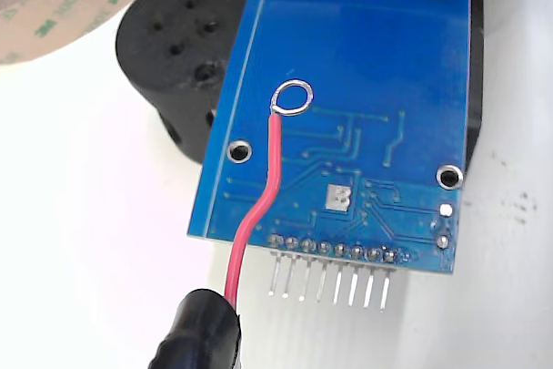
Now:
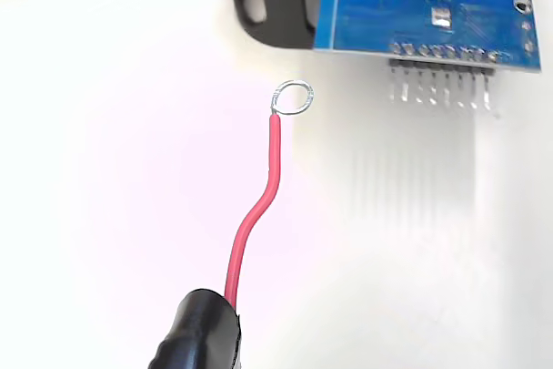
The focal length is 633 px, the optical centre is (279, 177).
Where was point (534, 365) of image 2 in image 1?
out of view
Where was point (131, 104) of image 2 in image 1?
[59, 217]
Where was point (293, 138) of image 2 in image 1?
[208, 274]
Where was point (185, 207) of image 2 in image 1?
[101, 335]
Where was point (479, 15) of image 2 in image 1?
[388, 195]
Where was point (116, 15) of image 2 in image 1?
[54, 109]
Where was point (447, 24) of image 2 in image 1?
[345, 208]
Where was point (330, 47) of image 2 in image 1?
[204, 235]
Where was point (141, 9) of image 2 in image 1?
[77, 105]
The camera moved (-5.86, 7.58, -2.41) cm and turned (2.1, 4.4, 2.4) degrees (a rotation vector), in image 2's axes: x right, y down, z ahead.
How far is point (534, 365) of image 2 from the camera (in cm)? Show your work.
Match in image 1: out of view, so can't triangulate
Estimated depth ≈ 24.5 cm
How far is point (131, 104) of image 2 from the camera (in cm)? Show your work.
Match in image 1: (59, 217)
Lens distortion: too large to triangulate
Estimated depth ≈ 32.2 cm
